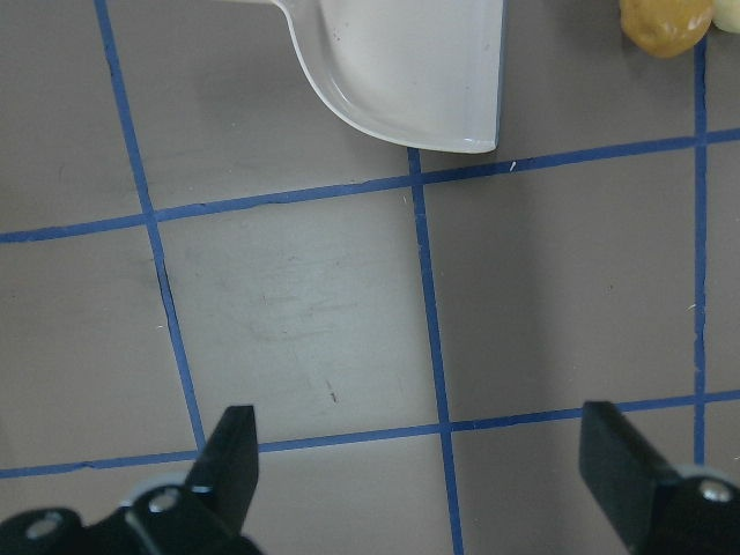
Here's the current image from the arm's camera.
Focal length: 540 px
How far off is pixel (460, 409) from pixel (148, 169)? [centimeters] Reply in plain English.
Just about 35.7 cm.
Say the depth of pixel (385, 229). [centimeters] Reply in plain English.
Roughly 47.6 cm.
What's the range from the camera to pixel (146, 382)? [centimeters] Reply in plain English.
It's about 51.7 cm away.
